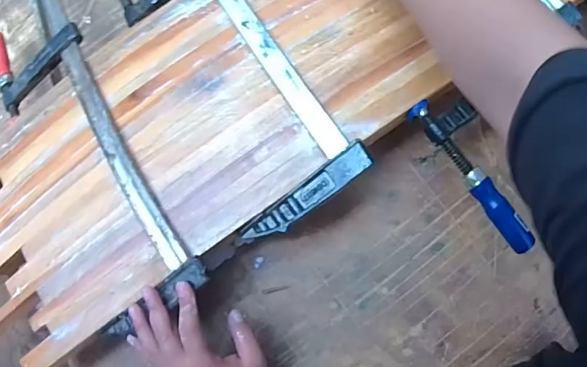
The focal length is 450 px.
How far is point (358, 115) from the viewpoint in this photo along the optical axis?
455mm

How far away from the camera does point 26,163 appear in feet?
1.555

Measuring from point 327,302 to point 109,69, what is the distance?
1.233 feet

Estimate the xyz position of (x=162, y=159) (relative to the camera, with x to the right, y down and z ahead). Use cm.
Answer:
(-14.0, -2.5, 46.5)

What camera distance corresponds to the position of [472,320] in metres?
0.495

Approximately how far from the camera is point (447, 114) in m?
0.462

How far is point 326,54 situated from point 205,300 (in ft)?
1.035

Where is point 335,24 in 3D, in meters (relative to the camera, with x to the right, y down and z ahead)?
(0.044, -0.178, 0.480)

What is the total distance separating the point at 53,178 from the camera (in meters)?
0.467

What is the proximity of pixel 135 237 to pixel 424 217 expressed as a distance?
0.330 meters

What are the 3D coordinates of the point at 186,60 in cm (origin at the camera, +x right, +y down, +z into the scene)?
(-12.3, -13.7, 48.3)

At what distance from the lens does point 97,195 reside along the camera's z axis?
18.10 inches

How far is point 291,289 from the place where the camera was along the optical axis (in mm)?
517

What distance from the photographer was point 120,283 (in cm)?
44.0

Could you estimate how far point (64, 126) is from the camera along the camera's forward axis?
47.8 centimetres

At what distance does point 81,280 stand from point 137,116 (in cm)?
18.8
